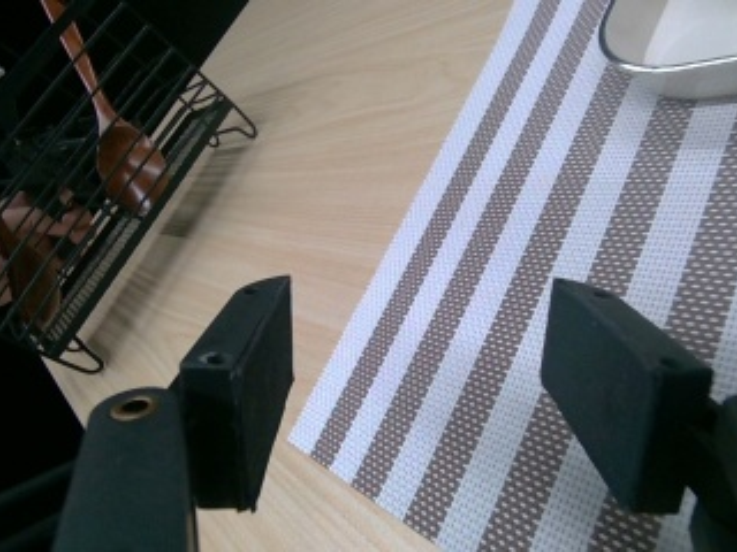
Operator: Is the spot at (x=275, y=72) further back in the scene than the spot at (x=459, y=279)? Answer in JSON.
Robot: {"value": true}
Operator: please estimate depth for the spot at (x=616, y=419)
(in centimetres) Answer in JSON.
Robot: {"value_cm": 7.3}
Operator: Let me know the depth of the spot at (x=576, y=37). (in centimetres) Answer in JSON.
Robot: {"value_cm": 19.3}
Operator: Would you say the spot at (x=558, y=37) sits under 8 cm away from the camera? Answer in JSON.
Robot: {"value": false}
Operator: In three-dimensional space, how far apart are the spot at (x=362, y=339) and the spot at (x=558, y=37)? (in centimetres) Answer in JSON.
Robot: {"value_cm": 14.4}
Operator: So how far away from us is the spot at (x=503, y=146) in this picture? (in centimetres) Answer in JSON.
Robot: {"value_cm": 18.8}
